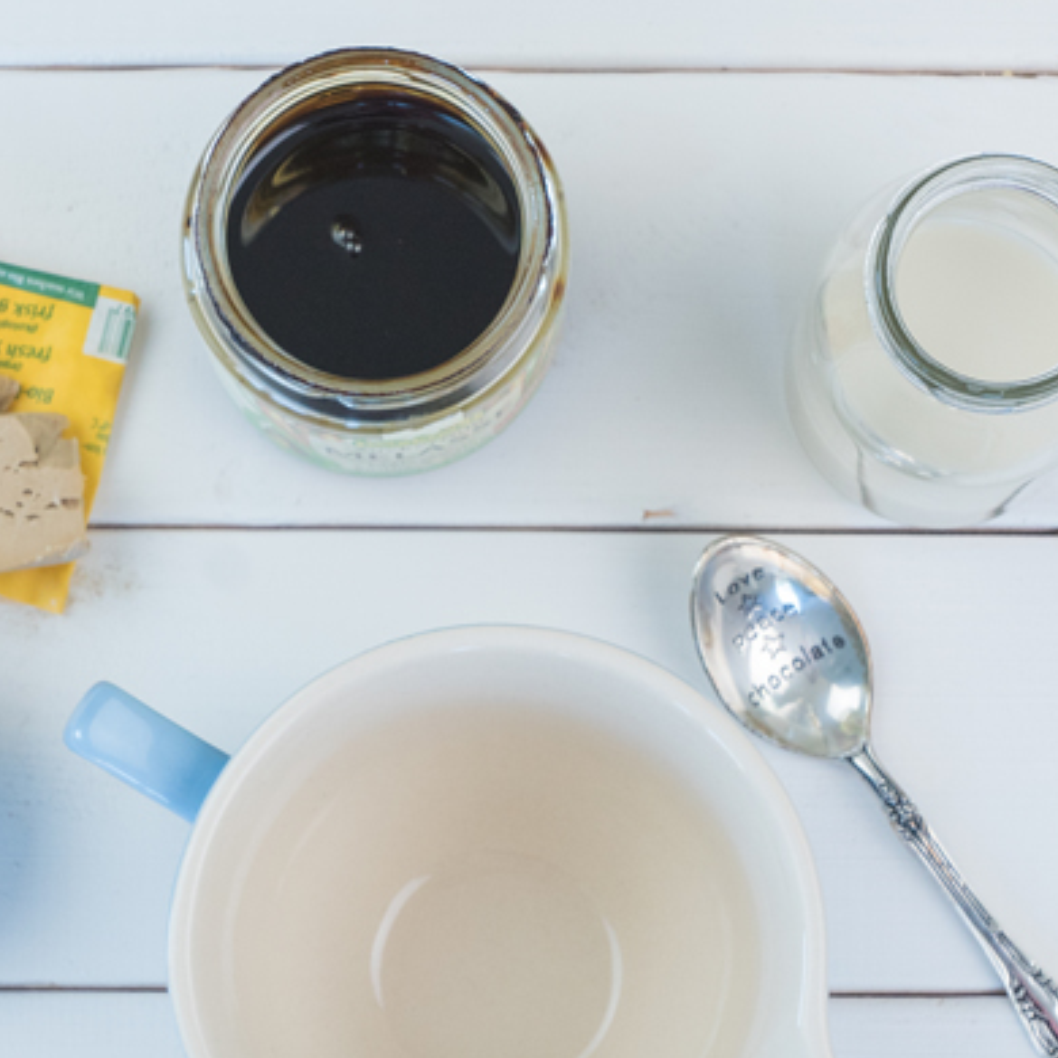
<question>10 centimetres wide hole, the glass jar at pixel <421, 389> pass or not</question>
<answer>Yep.</answer>
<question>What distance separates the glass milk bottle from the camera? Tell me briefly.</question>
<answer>36.8 centimetres from the camera.</answer>
